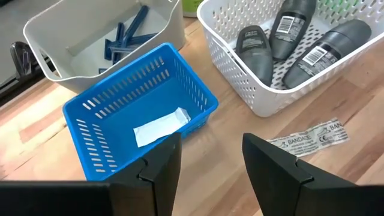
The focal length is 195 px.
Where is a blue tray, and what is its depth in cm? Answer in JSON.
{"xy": [129, 129], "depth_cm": 26.7}
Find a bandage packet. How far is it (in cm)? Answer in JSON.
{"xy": [309, 137], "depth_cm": 22.6}
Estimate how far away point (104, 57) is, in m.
0.324
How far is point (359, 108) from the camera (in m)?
0.235
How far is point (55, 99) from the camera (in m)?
0.309
